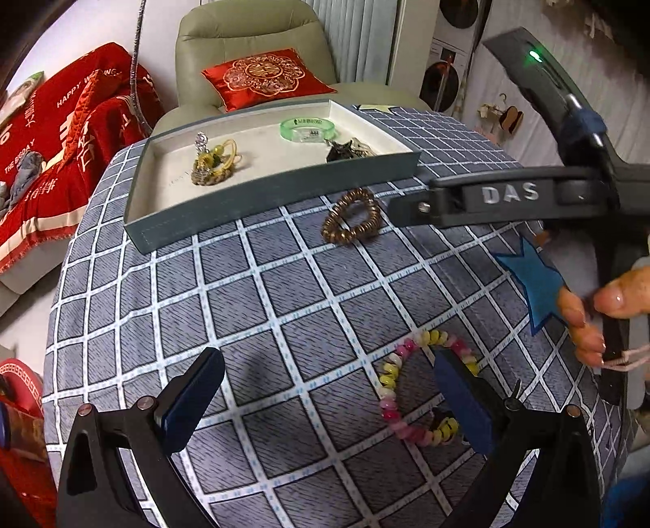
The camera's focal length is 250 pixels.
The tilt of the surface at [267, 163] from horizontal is 1 deg.
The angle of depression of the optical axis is 51 deg.
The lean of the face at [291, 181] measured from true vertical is 4 deg.
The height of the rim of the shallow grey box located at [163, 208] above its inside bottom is 3.1 cm.
